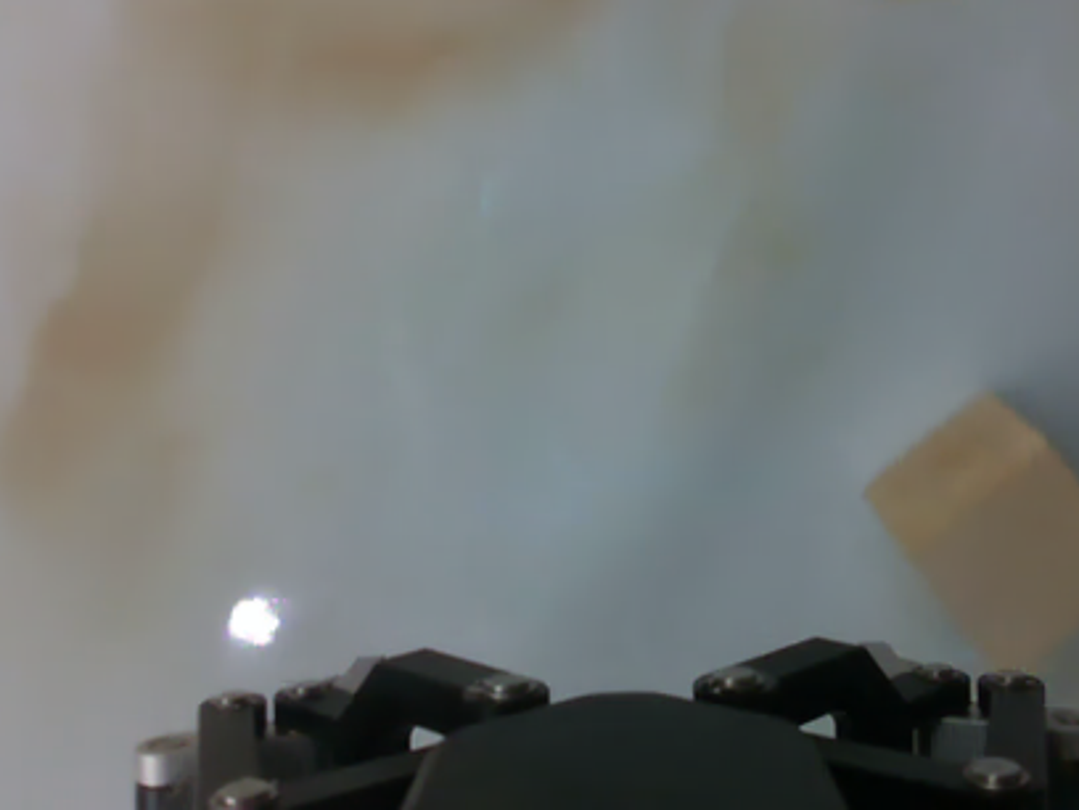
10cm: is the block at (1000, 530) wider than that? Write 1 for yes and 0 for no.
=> 0
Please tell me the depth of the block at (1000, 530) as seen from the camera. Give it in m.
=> 0.380
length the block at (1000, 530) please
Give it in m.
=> 0.082
